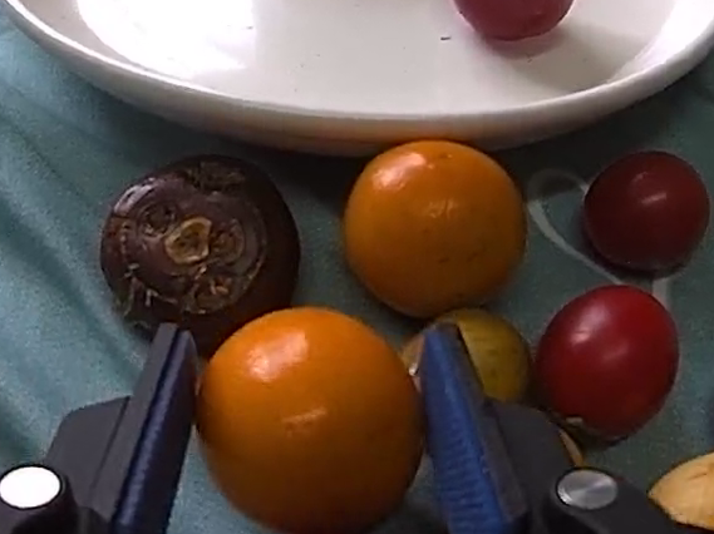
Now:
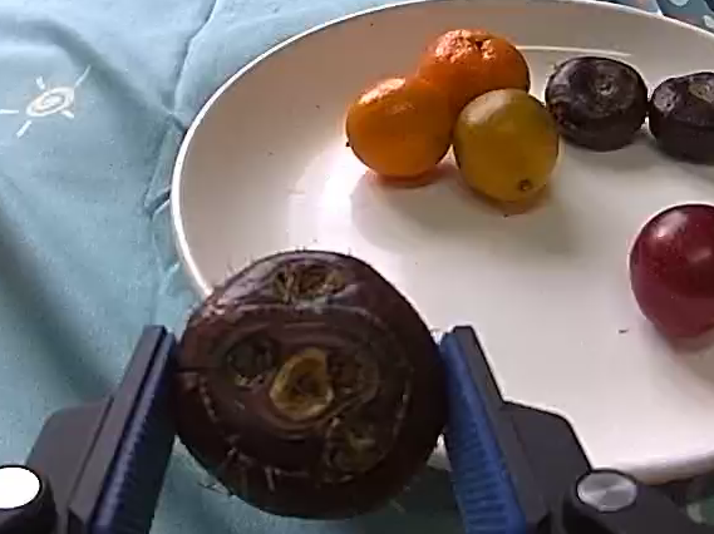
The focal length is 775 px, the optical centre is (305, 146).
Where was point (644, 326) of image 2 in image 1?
[465, 30]
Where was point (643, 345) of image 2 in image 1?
[465, 48]
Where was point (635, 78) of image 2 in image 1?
out of view
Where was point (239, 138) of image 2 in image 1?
out of view
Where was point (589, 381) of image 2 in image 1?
[411, 81]
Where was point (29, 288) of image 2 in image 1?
out of view
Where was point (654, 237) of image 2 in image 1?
out of view
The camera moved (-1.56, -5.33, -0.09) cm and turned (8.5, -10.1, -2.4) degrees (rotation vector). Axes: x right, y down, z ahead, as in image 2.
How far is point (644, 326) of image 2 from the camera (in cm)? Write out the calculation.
Same point in image 1: (465, 30)
Lens distortion: too large to triangulate
Estimated depth ≈ 22.0 cm
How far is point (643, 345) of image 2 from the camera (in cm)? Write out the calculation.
Same point in image 1: (465, 48)
Lens distortion: too large to triangulate
Estimated depth ≈ 21.4 cm
